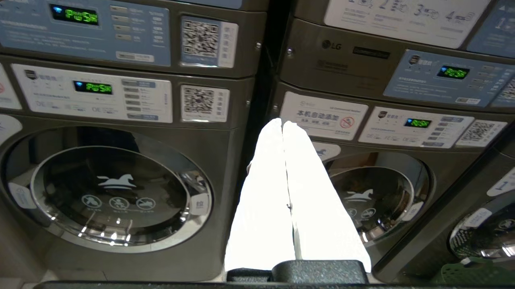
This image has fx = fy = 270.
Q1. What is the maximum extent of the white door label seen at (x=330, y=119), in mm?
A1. 193 millimeters

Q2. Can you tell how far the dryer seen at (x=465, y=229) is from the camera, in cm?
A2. 97.1 centimeters

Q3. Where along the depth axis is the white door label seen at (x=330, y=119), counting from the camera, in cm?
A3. 61.7 centimeters

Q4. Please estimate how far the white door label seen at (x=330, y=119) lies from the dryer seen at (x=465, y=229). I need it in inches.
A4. 31.3 inches

